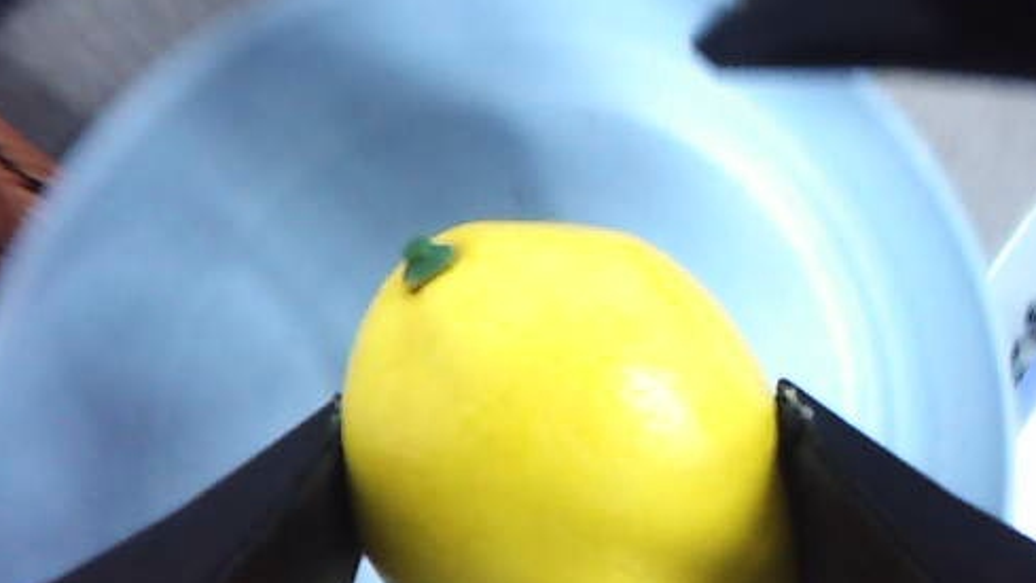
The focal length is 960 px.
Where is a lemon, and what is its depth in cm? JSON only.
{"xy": [568, 478], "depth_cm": 9.9}
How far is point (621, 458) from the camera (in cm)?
9.9
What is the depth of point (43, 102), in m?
0.332
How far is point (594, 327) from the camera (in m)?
0.103
